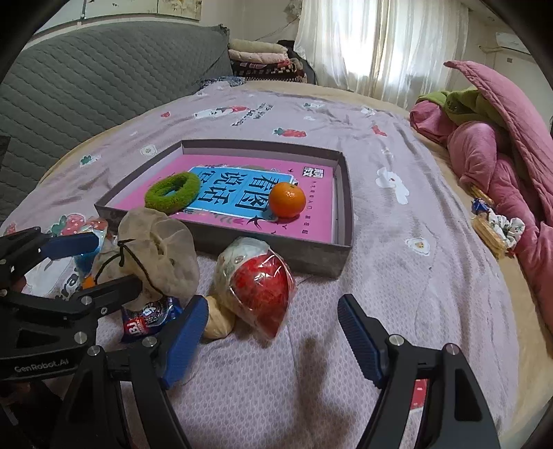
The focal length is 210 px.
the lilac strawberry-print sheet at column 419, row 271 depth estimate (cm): 18.9
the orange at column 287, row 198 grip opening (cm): 3.8
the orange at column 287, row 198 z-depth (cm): 21.0
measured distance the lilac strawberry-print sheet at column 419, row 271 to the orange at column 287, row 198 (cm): 16.4
